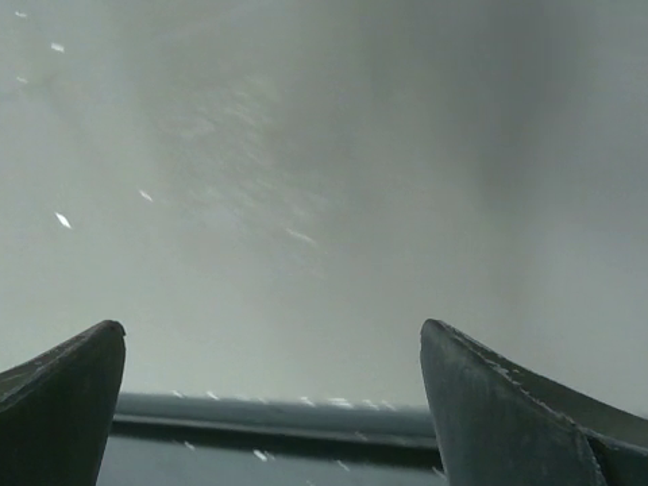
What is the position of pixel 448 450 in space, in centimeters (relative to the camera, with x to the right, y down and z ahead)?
(2.9, 4.9, 12.6)

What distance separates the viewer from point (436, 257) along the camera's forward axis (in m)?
0.203

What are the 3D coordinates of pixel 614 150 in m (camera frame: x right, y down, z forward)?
(0.087, -0.028, 0.165)

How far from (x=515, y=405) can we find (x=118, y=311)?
0.245 meters

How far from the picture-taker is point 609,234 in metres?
0.177

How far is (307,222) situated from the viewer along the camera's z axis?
0.707 feet

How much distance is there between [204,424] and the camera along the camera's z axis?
0.316 m

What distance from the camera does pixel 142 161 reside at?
0.753 ft

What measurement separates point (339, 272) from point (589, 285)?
0.300 ft

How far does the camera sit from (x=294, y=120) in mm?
196

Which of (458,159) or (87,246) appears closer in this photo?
(458,159)

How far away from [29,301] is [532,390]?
311 millimetres

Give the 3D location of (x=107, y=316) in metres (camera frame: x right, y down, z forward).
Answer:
(-0.124, 0.042, 0.293)

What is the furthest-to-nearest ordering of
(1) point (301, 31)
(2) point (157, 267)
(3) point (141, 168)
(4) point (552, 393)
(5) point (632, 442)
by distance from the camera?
(2) point (157, 267), (3) point (141, 168), (1) point (301, 31), (4) point (552, 393), (5) point (632, 442)

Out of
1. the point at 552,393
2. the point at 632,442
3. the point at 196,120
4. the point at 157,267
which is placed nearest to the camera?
the point at 632,442

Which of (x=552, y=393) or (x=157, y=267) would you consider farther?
(x=157, y=267)

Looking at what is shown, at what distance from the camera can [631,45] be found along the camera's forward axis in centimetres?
15.1

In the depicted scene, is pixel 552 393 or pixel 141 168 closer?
pixel 552 393

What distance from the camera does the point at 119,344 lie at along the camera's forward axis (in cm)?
13.8

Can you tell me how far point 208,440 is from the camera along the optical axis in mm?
318

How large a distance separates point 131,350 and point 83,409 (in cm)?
20.0

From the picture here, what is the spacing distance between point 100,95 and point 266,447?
0.207 metres

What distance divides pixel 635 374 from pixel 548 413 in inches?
5.41
